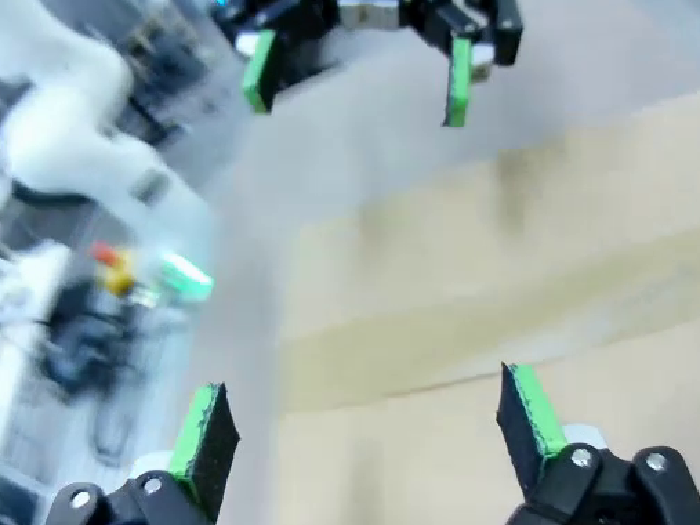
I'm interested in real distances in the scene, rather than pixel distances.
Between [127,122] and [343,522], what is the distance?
143.84 inches

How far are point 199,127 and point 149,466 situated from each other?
3177mm

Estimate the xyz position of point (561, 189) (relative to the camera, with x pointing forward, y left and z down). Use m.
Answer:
(0.268, -0.120, -0.041)

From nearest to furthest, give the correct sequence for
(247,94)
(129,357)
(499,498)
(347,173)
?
(499,498), (247,94), (347,173), (129,357)

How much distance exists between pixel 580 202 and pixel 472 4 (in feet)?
0.41

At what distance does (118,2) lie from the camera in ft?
12.75

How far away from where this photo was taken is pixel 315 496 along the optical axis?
0.23 m

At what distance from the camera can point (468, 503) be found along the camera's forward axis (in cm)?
19.0

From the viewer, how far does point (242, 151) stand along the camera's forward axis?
71.3cm

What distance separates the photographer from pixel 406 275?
0.28 meters

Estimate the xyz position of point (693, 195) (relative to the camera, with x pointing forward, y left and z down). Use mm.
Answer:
(222, -182, -36)

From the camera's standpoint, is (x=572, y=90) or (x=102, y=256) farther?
(x=102, y=256)

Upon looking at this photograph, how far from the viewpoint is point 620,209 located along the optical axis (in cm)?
24.1

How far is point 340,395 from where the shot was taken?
0.26m

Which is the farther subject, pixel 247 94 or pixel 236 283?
pixel 236 283

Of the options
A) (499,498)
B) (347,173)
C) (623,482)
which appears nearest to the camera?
(623,482)

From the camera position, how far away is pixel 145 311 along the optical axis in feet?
2.54

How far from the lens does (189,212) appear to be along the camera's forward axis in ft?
2.40

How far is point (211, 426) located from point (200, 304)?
0.44m

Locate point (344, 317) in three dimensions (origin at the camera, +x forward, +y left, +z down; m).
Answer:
(0.286, 0.003, 0.031)

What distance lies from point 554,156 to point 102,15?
466.3 centimetres

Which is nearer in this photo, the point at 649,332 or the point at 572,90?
the point at 649,332

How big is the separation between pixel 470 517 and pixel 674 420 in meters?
0.09
